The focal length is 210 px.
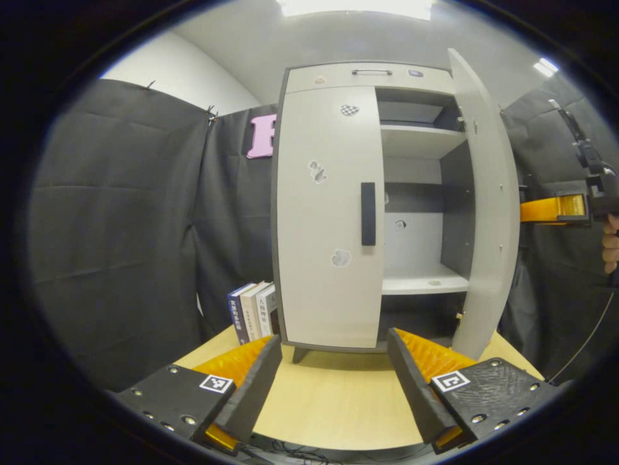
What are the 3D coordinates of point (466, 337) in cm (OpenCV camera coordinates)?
(40.7, 32.1, 36.0)

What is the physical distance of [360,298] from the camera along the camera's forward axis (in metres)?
0.48

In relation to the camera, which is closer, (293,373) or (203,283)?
(293,373)

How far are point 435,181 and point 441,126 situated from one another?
23.8cm

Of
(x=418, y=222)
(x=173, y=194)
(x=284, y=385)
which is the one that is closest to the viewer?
(x=284, y=385)

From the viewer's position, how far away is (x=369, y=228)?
423 millimetres

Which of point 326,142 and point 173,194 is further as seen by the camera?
point 173,194

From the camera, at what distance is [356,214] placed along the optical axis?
0.46 m

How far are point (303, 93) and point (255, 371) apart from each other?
2.221ft

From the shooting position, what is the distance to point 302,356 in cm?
62.4

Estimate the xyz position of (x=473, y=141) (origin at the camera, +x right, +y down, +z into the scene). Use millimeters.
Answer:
(399, -266, 343)

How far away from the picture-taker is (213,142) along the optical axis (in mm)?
1116

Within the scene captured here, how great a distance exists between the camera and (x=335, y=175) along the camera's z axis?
1.544 ft

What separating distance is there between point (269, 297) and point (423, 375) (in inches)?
24.77

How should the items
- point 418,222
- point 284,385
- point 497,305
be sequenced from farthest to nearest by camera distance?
point 418,222 → point 284,385 → point 497,305

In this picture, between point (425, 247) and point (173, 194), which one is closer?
point (425, 247)

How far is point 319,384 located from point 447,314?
49.1cm

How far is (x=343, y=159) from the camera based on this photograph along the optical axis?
0.46 meters

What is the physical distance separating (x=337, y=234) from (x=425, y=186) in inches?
17.40

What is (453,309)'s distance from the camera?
1.595 feet

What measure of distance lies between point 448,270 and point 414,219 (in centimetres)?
24.0

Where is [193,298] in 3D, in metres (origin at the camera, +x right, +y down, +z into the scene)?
(-0.690, 0.423, 1.012)

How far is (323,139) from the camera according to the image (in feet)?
1.55
